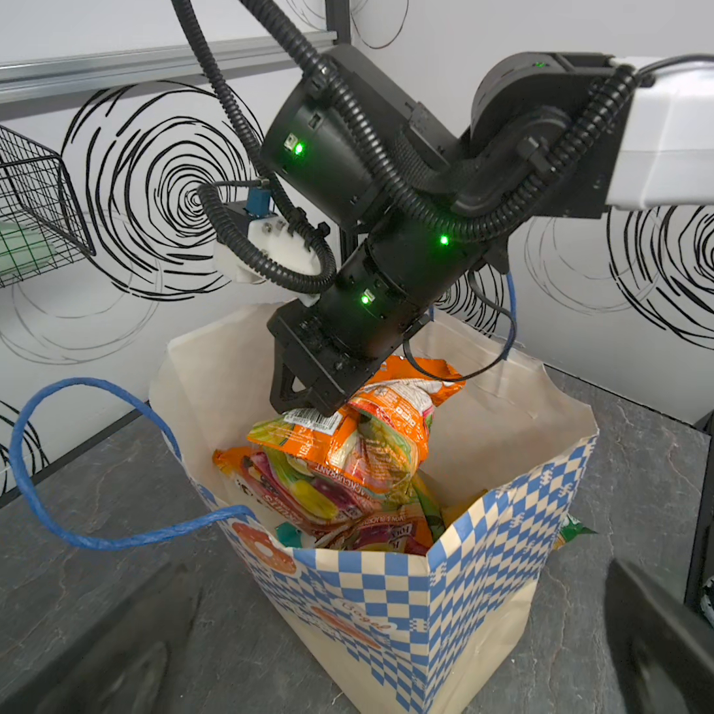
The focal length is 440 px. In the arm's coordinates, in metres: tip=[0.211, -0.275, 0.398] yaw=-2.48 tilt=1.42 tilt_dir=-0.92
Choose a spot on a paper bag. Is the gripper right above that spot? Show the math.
Paper bag: pixel (411, 625)
Going straight down, the gripper lands: below the picture
Offset right in the picture ≈ 0.013 m
Offset up in the picture ≈ 0.064 m
Picture right, in the arm's axes = (cos(yaw), sin(yaw)) = (cos(-2.48), sin(-2.48)) = (-0.789, -0.614)
Picture up, in the arm's axes = (-sin(yaw), cos(yaw)) = (0.614, -0.789)
Move = offset right * picture right + offset up * picture up = 0.013 * (-0.789, -0.614) + 0.064 * (0.614, -0.789) = (0.029, -0.058) m
Goal = tip + move = (0.211, -0.275) + (0.029, -0.058) = (0.240, -0.333) m
Length of the move = sqrt(0.029^2 + (-0.058)^2) = 0.065 m
Lined up (within 0.02 m)? 0.065 >= 0.02, so no
